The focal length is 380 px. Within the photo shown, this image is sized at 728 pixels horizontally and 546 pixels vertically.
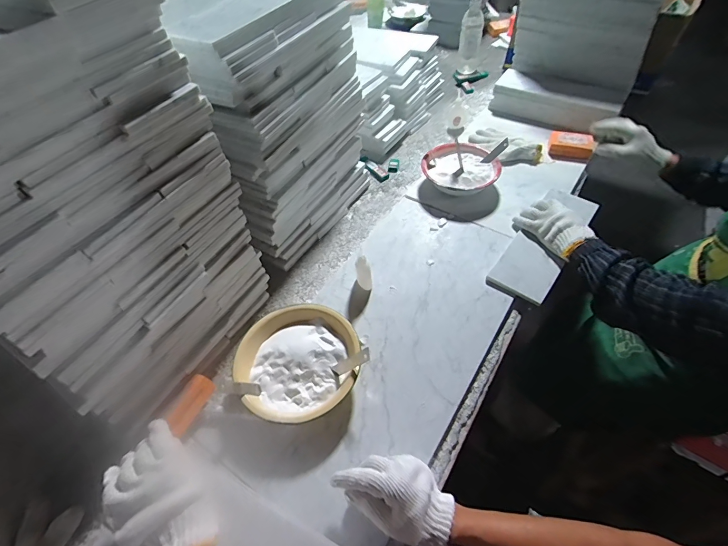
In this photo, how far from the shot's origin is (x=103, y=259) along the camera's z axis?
433 millimetres

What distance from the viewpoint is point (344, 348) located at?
0.586 meters

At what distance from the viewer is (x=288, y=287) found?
2.388 feet

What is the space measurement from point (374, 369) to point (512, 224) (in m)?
0.417

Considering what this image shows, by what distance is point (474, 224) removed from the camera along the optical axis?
0.766 metres

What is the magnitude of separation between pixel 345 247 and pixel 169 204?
1.183 feet

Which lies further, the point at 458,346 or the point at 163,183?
the point at 458,346

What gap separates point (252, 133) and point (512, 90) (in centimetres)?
76.6

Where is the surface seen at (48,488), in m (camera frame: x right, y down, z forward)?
(-0.447, 0.305, 0.538)

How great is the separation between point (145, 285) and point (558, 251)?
663mm

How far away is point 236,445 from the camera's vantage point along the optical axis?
55.0 centimetres

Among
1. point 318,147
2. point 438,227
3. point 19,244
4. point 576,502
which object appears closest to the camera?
point 19,244

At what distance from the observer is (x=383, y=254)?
2.421ft

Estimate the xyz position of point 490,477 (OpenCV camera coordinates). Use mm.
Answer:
(373, 603, 1120)

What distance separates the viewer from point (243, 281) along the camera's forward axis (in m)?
0.631

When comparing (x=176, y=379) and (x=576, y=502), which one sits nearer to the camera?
(x=176, y=379)

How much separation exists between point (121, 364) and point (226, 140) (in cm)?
34.9

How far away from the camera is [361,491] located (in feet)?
1.467

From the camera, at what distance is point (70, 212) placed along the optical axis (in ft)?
1.279

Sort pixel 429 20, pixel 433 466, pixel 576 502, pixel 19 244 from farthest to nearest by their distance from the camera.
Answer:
pixel 429 20
pixel 576 502
pixel 433 466
pixel 19 244

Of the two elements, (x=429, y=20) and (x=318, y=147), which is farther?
(x=429, y=20)

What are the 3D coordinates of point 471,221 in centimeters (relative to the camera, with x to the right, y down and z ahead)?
(22.4, -10.8, 78.9)

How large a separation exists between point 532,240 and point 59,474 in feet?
2.833
